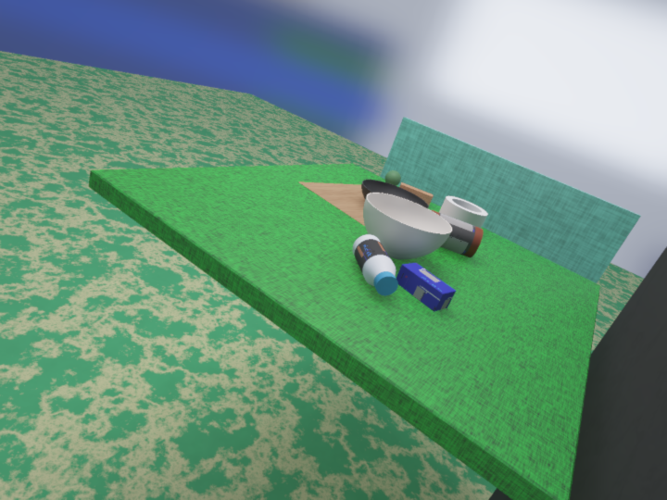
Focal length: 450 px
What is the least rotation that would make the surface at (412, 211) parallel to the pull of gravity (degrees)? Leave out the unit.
9
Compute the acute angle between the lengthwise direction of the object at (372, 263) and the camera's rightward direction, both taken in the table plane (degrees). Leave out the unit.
79
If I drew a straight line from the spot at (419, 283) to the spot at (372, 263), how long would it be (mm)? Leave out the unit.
78
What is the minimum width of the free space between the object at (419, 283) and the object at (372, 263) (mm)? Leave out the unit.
18
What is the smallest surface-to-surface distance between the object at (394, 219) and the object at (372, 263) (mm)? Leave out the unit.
17
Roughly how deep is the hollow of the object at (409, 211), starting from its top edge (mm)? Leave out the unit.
74
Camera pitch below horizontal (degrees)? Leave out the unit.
23
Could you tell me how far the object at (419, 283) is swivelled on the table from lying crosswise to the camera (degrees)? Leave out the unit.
48
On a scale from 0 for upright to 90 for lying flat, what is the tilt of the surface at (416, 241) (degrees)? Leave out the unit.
14
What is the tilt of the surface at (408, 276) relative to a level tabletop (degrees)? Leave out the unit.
89
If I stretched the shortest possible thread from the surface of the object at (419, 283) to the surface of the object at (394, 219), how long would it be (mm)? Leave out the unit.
29
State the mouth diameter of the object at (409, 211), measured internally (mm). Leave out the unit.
148
